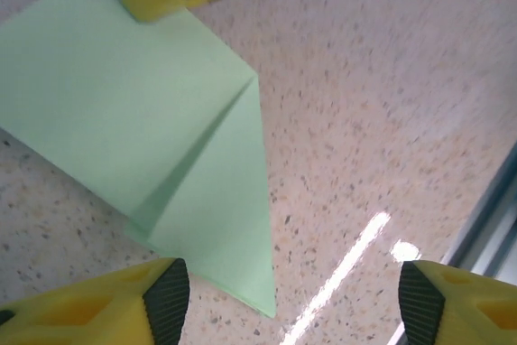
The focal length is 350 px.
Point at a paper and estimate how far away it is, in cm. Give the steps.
Location: (145, 111)
Edges: (29, 8), (269, 229)
Size in pixels = √((269 - 29)² + (229 - 8)²) = 326 px
Physical size ≈ 15.8 cm
Depth = focal length · physical size / size in pixels = 350 · 15.8 / 326 = 17.0 cm
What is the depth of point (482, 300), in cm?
6.8
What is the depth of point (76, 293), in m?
0.069
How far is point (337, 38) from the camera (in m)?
0.253
